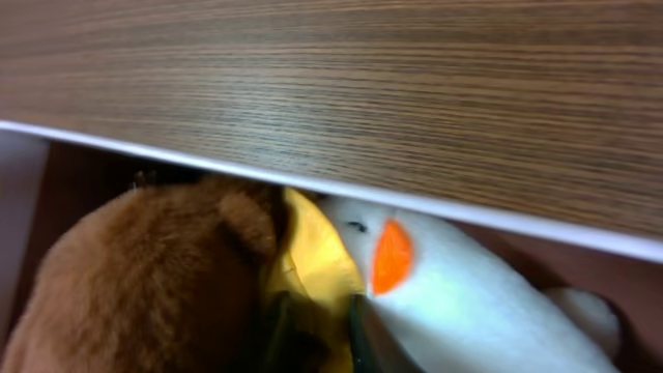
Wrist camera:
**Does the white toy near <472, 322> lie on the left-hand or right-hand side of the gripper?**
right

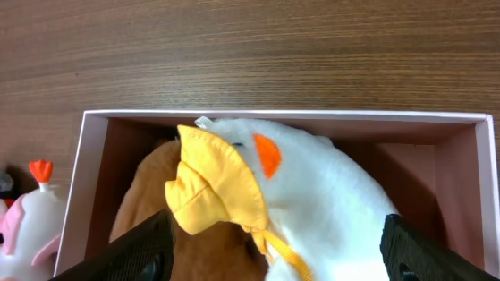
**Does the white toy near <32, 218> lie on the left-hand or right-hand side of the gripper?**
left

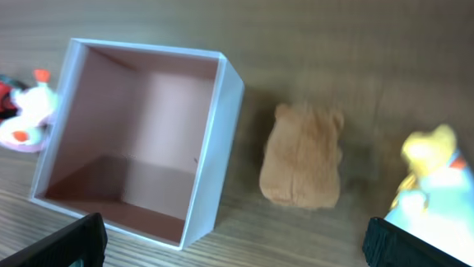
**Does the white toy near <20, 134> lie on the left-hand or right-hand side of the gripper?**
left

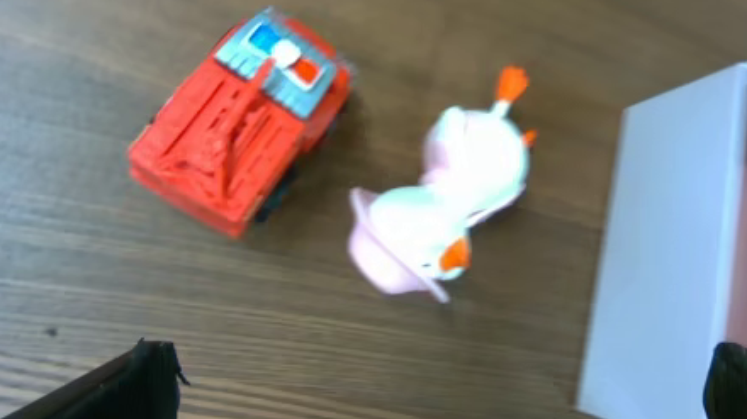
**Does the red toy truck near <247, 116> lie on the left-hand or right-hand side of the gripper?**
left

